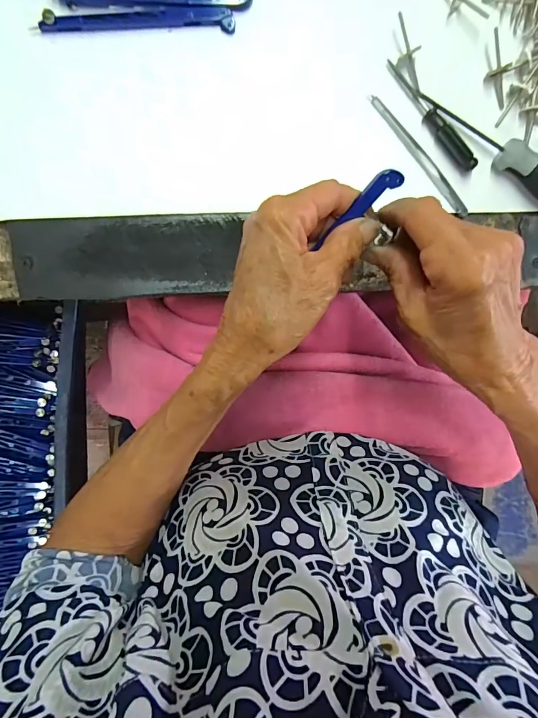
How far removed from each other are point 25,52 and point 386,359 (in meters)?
0.34

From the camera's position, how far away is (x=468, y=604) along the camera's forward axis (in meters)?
0.19

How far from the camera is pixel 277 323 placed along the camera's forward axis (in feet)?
0.63

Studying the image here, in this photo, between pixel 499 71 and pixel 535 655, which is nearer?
pixel 535 655

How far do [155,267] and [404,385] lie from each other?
217mm

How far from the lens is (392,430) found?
0.33 meters

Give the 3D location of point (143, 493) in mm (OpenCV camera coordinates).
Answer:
(-72, 78, 228)

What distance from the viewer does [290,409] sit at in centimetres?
32.6

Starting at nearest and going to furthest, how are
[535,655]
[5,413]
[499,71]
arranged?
[535,655] < [499,71] < [5,413]

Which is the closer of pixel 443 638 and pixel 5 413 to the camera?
pixel 443 638

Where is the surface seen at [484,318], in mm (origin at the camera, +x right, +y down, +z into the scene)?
(105, -20, 192)

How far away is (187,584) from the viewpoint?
0.22 meters

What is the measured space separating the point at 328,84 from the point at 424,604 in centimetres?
32.6

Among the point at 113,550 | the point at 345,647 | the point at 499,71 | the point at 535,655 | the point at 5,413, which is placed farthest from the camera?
the point at 5,413

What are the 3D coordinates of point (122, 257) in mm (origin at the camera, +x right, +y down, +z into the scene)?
(-95, -66, 256)

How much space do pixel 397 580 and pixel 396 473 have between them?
0.08 m

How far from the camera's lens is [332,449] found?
0.984 feet

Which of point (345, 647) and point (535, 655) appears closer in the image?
point (345, 647)

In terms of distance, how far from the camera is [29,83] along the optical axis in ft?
0.81

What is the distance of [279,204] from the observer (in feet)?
0.62

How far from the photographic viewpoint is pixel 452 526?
0.25 m

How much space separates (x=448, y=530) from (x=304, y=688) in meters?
0.13

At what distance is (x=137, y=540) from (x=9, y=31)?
0.33 metres
